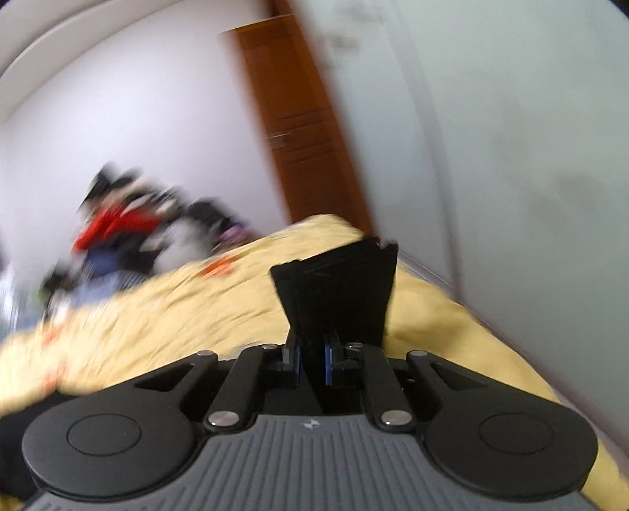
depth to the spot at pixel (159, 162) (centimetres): 214.8
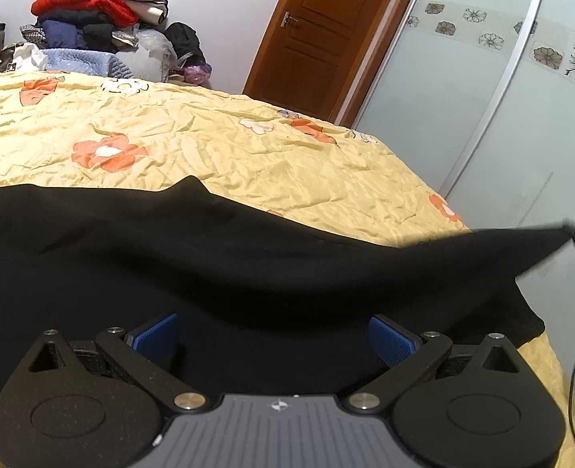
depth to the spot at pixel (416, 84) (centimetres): 106.7
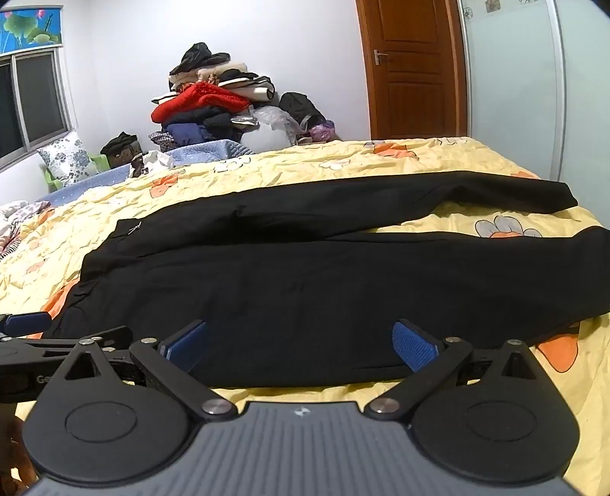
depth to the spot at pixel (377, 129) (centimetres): 223.3
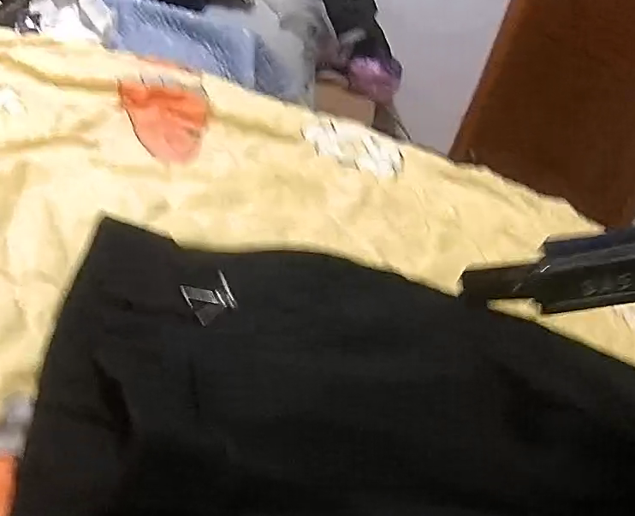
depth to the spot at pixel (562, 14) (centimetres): 219.9
